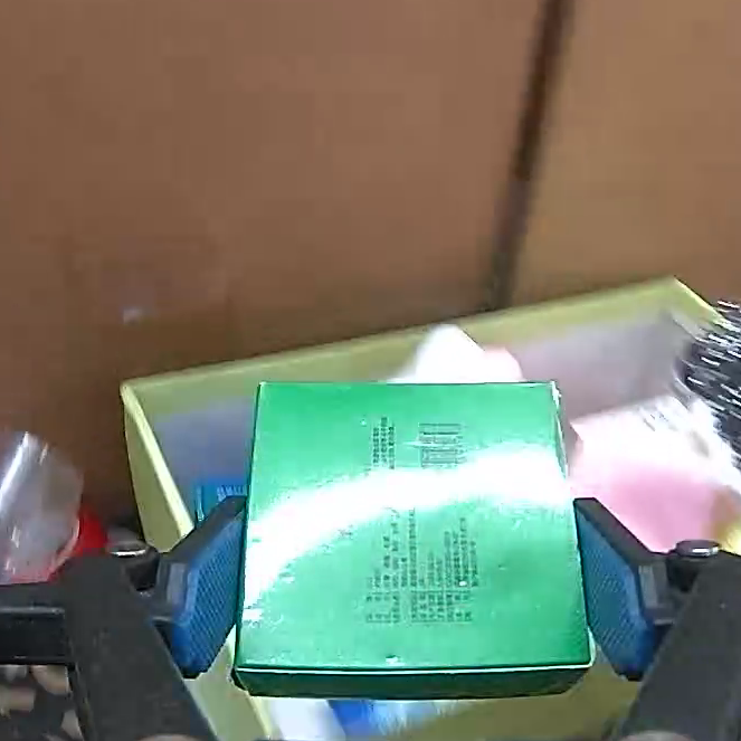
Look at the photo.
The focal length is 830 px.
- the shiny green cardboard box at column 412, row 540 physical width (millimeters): 51
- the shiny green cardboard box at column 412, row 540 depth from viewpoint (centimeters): 12
